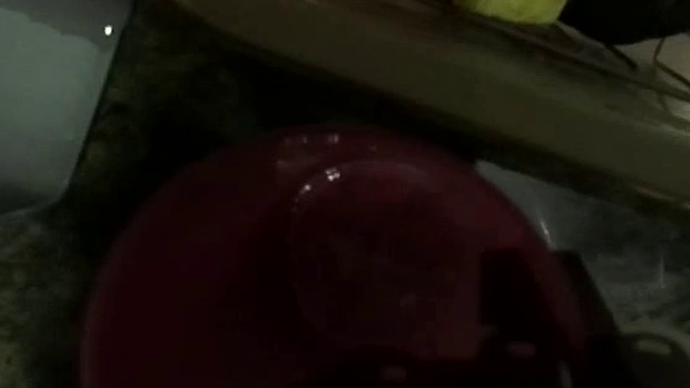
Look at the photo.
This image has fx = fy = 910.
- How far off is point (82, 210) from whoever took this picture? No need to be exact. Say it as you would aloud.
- Twenty-six centimetres.
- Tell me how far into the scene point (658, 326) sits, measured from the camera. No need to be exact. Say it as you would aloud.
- Twenty-six centimetres.
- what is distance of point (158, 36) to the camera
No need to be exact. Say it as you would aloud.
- Twenty-five centimetres.
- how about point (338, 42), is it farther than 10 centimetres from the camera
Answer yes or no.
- Yes.
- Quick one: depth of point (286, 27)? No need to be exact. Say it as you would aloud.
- Twenty-five centimetres.
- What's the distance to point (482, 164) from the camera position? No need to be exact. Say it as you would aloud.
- Twenty-five centimetres.
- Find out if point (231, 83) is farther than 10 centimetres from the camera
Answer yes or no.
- Yes.
